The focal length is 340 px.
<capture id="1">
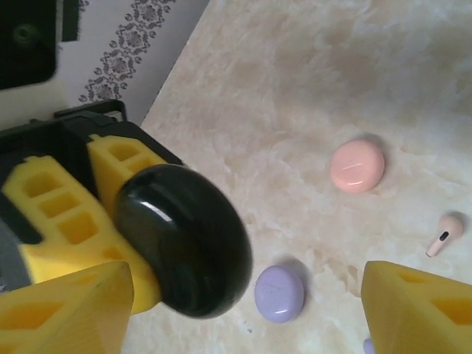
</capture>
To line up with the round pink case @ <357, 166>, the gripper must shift right.
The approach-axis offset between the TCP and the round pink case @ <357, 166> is 19cm.
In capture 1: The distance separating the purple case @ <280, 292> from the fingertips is 23cm.
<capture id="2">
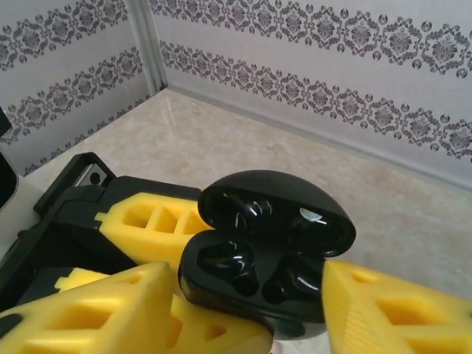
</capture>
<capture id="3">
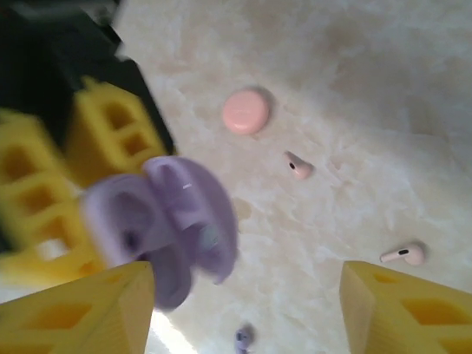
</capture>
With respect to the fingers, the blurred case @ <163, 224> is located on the left.
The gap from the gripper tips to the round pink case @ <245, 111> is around 26cm.
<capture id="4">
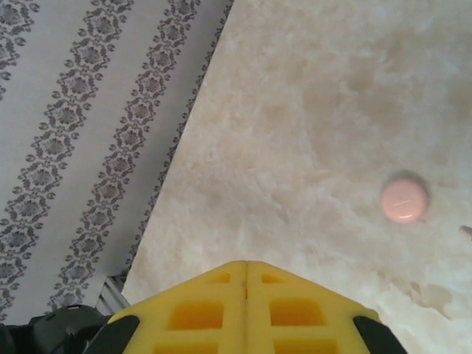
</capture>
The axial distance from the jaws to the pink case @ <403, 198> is 24cm.
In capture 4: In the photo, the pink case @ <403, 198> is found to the right of the gripper.
